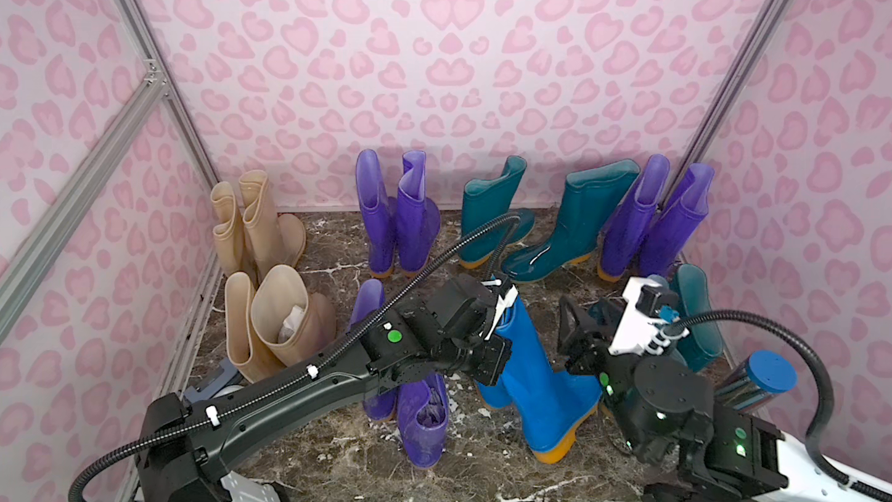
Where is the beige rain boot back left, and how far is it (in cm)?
(222, 195), 90.1 cm
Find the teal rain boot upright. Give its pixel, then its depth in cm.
(593, 193), 91.2 cm
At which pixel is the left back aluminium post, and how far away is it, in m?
(195, 176), 1.134 m
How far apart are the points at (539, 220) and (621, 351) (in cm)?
69.8
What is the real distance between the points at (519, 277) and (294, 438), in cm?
57.6
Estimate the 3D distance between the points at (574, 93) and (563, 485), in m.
0.797
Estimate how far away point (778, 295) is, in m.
0.907
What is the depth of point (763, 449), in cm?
47.0
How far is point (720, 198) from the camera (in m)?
1.071
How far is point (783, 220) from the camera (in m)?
0.891
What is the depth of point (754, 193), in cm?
96.3
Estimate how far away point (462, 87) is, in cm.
101.6
